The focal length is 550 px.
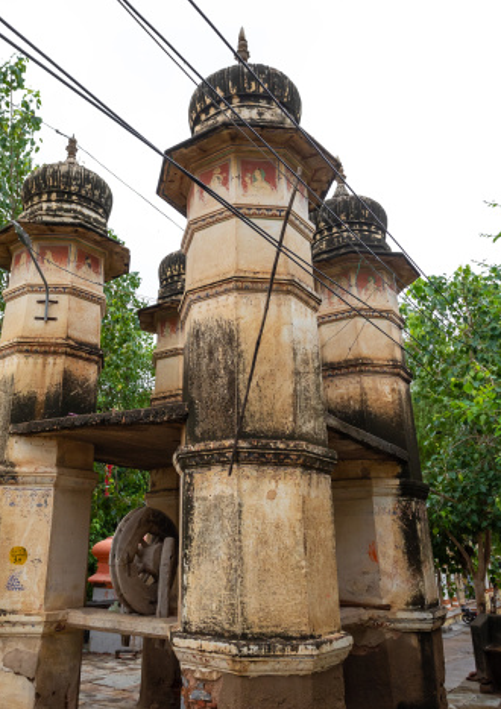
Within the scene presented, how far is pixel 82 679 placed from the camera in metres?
9.89

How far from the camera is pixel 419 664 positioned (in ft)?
20.7

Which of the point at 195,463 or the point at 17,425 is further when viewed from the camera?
the point at 17,425

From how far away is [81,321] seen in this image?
275 inches

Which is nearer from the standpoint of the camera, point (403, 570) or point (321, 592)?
point (321, 592)

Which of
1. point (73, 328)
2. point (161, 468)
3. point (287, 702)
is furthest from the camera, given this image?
point (161, 468)

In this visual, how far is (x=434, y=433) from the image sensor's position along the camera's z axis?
12.2 m

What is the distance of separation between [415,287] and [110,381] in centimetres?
732

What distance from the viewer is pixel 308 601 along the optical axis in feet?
13.7

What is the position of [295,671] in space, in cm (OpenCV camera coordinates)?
(34, 240, 397)

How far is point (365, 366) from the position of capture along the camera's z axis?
7563 mm

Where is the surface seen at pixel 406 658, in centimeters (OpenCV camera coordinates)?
(184, 360, 635)

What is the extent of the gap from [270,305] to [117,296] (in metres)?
9.01

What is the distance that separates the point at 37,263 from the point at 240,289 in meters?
3.12

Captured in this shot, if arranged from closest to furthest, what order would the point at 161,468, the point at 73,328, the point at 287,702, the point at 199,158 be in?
the point at 287,702 < the point at 199,158 < the point at 73,328 < the point at 161,468

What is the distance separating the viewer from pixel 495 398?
7.80 m

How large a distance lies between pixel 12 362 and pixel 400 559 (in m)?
5.36

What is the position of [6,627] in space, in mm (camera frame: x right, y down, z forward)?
(-2603, 2919, 5375)

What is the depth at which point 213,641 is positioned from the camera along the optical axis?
402cm

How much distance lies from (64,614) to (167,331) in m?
5.71

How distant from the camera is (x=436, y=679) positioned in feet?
20.6

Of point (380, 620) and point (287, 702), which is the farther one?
point (380, 620)

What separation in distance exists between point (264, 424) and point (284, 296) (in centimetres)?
126
